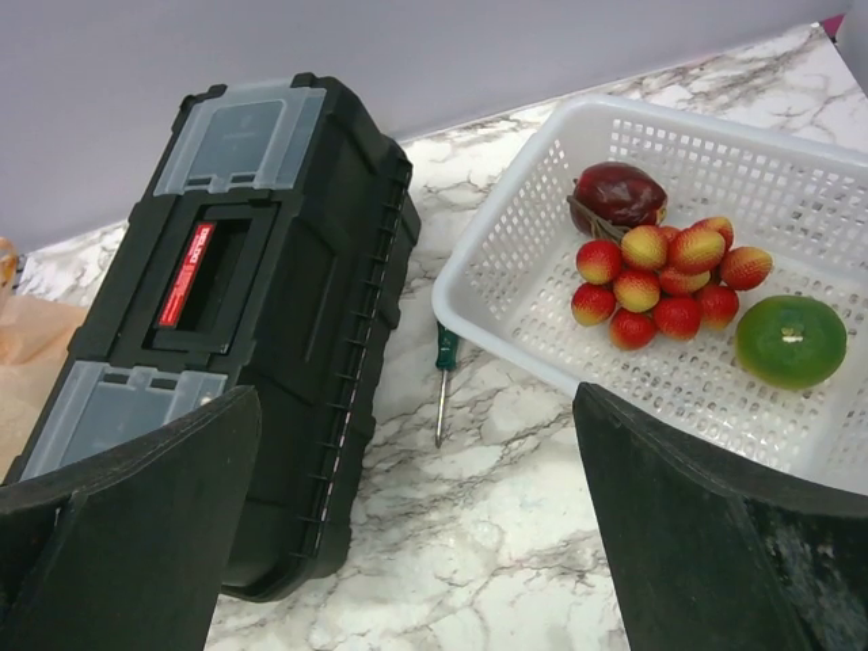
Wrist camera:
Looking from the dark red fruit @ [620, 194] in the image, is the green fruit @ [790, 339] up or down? Down.
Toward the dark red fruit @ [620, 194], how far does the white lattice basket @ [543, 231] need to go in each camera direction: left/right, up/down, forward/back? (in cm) Right by 5.8 centimetres, up by 2.3 centimetres, back by 5.6 centimetres.
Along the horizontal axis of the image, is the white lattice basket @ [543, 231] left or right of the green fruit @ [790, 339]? Left.
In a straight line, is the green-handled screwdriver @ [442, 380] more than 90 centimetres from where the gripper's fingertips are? No.
